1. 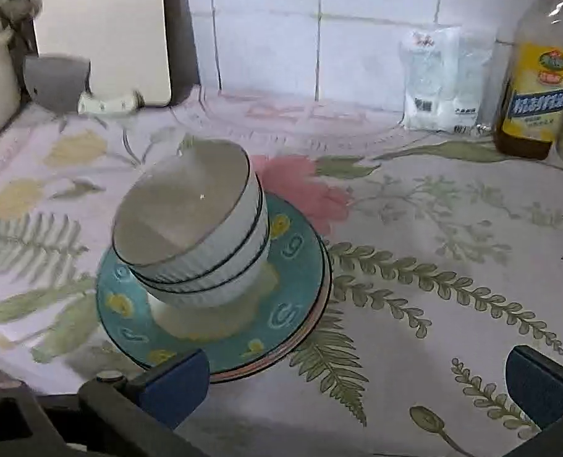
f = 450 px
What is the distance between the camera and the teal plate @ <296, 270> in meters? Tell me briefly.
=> 0.380m.
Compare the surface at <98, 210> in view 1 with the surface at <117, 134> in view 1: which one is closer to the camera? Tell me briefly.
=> That would be the surface at <98, 210> in view 1.
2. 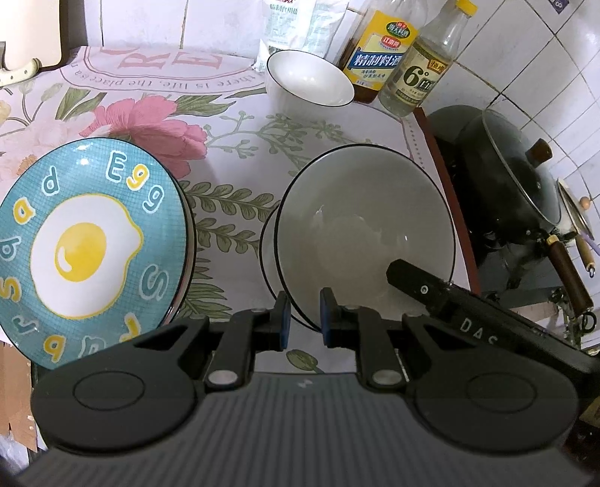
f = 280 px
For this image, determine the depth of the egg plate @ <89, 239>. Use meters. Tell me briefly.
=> 0.188m, roughly.
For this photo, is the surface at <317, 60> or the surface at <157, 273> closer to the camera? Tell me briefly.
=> That's the surface at <157, 273>.
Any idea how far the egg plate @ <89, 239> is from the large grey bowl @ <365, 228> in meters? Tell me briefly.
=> Around 0.226m.
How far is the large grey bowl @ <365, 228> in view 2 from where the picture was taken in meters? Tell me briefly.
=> 0.202m from the camera.
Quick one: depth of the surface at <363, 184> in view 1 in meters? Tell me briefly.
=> That's 0.503m.
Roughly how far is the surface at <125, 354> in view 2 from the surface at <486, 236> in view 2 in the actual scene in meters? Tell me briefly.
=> Roughly 0.543m.
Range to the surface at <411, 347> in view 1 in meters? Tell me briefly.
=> The depth is 0.358m.
